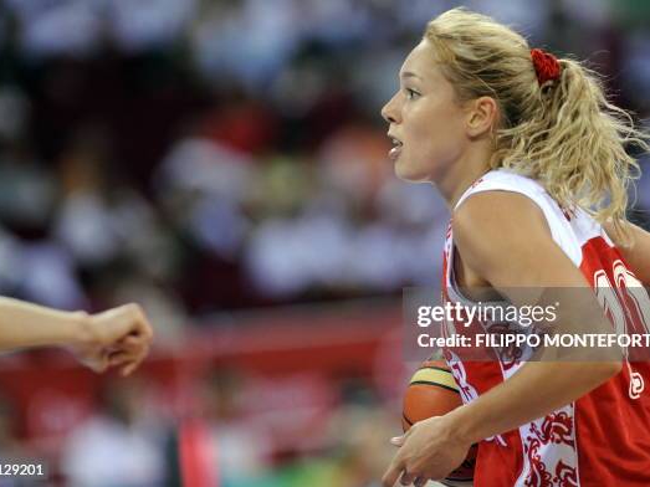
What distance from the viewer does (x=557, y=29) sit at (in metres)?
23.4

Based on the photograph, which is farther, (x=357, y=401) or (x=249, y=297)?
(x=249, y=297)

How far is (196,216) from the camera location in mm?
18972

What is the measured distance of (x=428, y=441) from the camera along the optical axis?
5.96 metres

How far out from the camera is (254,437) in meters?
14.5

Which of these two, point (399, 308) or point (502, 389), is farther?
point (399, 308)

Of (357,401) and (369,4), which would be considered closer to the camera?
(357,401)

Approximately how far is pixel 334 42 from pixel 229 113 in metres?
1.90

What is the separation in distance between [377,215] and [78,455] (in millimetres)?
6136

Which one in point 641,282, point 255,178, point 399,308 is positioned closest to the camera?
point 641,282

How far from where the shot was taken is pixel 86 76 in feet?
69.5

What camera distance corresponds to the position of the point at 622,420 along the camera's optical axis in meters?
6.20

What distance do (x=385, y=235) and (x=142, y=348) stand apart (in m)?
12.9

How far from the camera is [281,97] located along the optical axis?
21579 millimetres

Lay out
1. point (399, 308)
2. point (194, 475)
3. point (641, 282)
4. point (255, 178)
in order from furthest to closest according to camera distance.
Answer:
point (255, 178)
point (399, 308)
point (194, 475)
point (641, 282)

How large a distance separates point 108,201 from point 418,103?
41.1ft

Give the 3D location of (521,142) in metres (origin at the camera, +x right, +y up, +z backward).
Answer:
(0.48, 0.25, -6.60)

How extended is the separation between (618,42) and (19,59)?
575cm

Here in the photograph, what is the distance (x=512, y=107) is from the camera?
671cm

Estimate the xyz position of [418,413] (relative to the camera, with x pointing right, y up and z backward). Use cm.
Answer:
(24, -43, -686)

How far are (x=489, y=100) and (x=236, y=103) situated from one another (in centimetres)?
1466

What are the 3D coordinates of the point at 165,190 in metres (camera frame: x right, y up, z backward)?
(-1.16, 0.39, -19.83)

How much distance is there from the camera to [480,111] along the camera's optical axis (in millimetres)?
6663
